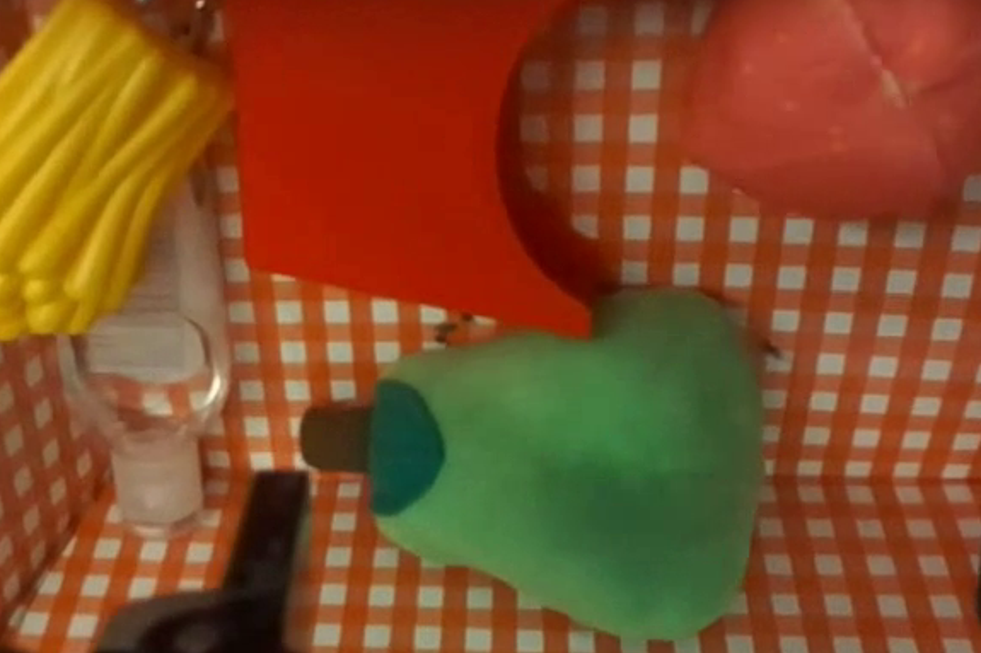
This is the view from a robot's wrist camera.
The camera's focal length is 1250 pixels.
For a 0.1 meters opening, is the plushy near [570, 461] narrow enough? Yes or no?

Yes.

I want the one farther from the camera, the red round toy near [860, 65] or the plushy near [570, 461].

The plushy.

I need the actual distance from the plushy near [570, 461] to the red round toy near [860, 65], not the on-screen one. Round it.

Around 0.08 meters.

